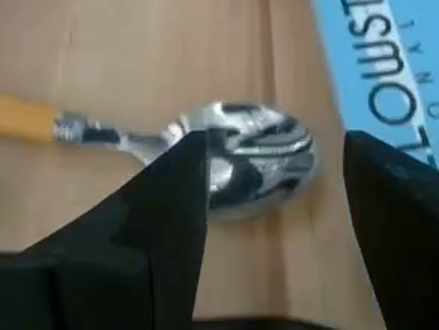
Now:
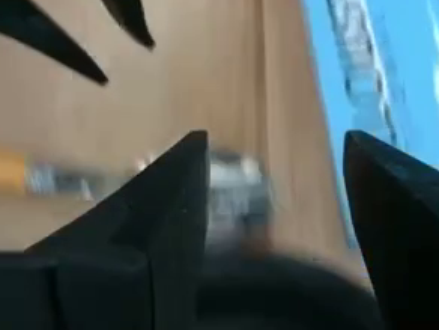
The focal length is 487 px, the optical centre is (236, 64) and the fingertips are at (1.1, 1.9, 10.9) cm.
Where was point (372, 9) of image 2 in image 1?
[397, 13]
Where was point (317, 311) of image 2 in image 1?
out of view
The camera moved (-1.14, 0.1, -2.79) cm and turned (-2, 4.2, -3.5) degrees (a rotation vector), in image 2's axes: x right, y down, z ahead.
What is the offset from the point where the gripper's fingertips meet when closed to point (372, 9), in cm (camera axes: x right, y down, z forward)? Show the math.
In image 1: (397, 13)
Lens distortion: small
With the camera's turn undone = (397, 13) rotated by (2, -4.2, 3.5) degrees = (362, 6)
Shift in x = 362 - 372 = -10 px
Pixels from centre = 362 - 236 = 126 px
Depth = (focal length * move right - pixels from centre * move ahead) / shift = (487 * (-1.14) - 126 * (-2.79)) / (-10) = (-555.18 - (-351.54)) / (-10) = -203.64 / (-10) = 20.4 cm
Right of the camera = (x - centre x) * depth / focal length = (372 - 236) * 20.4 / 487 = 5.7 cm
Down from the camera = (y - centre y) * depth / focal length = (9 - 64) * 20.4 / 487 = -2.3 cm
From the fingertips = (right, down, depth) - fingertips = (5.7, -2.3, 20.4) - (1.1, 1.9, 10.9) = (4.6, -4.2, 9.5) cm
Between the fingers? no
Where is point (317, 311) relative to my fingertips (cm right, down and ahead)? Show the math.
In image 1: out of view, so can't triangulate
Depth by eye ~ 14.6 cm
Right of the camera = (x - centre x) * depth / focal length = (317 - 236) * 14.6 / 487 = 2.4 cm
Down from the camera = (y - centre y) * depth / focal length = (311 - 64) * 14.6 / 487 = 7.4 cm
From the fingertips = (right, down, depth) - fingertips = (2.4, 7.4, 14.6) - (1.1, 1.9, 10.9) = (1.3, 5.5, 3.7) cm
Between the fingers? no
